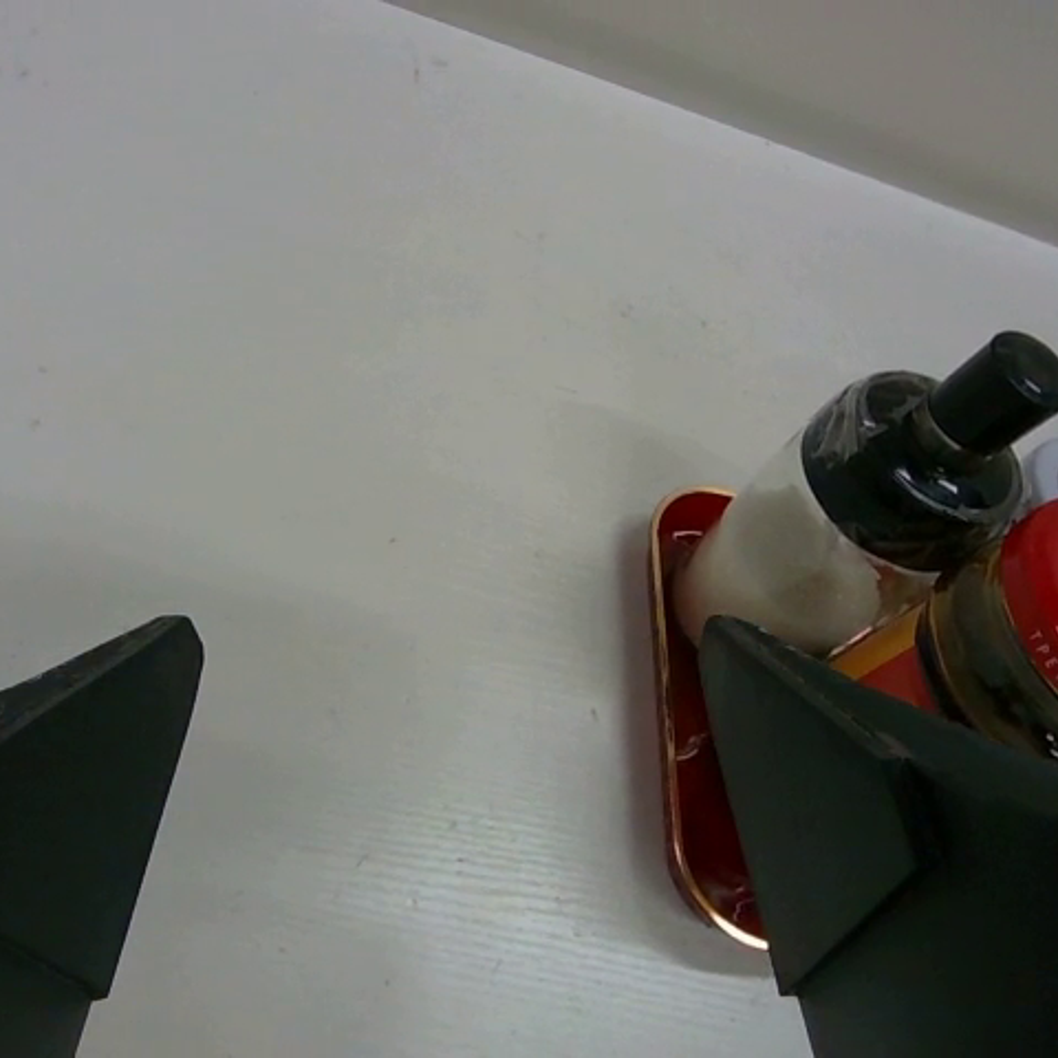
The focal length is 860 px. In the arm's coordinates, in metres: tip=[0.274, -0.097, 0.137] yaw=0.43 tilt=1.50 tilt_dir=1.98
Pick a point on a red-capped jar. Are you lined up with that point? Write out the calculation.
Red-capped jar: pixel (1054, 644)
Going straight down, the gripper lands at: (326, 839)
Gap right in the image ≈ 0.130 m
Gap up in the image ≈ 0.013 m
Image right, in the arm's axes = (cos(yaw), sin(yaw)) = (cos(0.43), sin(0.43)) = (0.909, 0.417)
Image up, in the arm's axes = (-sin(yaw), cos(yaw)) = (-0.417, 0.909)
Move = gap right · image right + gap up · image up = 0.130 · (0.909, 0.417) + 0.013 · (-0.417, 0.909) = (0.113, 0.066) m
Goal = tip + move = (0.274, -0.097) + (0.113, 0.066) = (0.387, -0.031) m
Distance to move = √(0.113² + 0.066²) = 0.131 m
Lined up (within 0.02 m)? 0.131 ≥ 0.02, so no
